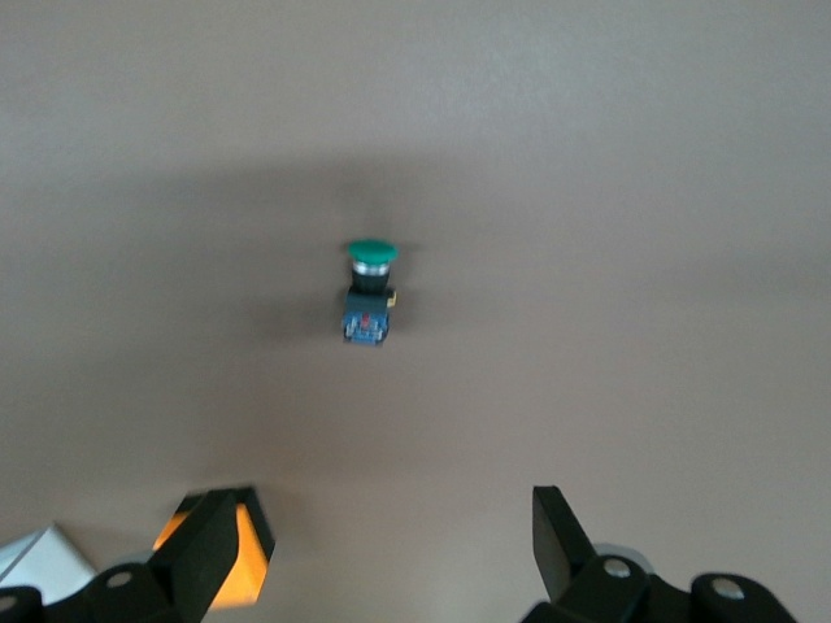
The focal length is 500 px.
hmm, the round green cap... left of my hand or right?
Left for the round green cap.
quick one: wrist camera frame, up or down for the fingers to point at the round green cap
Camera frame says up.
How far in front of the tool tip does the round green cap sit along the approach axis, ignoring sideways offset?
Still 0.229 metres.
